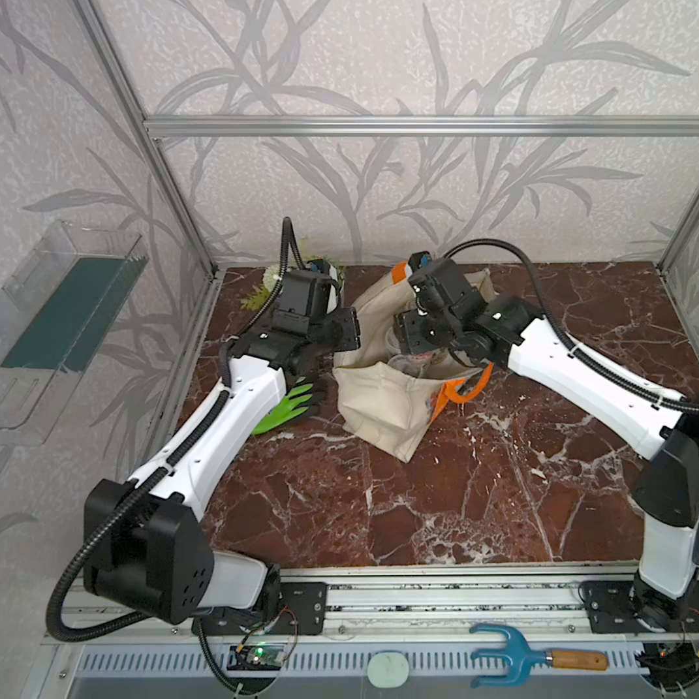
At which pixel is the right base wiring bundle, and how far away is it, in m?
(673, 667), 0.733 m
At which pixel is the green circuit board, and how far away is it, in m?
(248, 657), 0.723 m
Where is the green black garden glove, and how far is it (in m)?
(288, 408), 0.961 m
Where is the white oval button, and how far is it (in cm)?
(385, 669), 68.0 cm
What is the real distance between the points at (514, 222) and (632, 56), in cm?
42.3
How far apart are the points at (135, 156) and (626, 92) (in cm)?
98.3
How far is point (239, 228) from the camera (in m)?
1.187
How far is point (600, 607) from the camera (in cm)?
74.9
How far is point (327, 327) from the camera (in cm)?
70.5
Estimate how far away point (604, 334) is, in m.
1.102
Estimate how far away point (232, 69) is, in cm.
89.2
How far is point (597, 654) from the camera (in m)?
0.709
